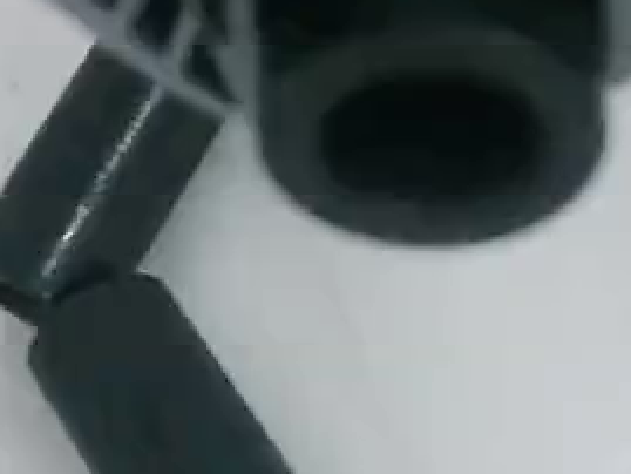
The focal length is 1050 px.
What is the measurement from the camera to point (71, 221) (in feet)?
0.65

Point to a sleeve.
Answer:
(435,59)

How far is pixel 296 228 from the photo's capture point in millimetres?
224

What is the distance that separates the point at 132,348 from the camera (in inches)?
7.90

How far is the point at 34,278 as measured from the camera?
19.7 cm

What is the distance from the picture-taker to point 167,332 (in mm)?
205
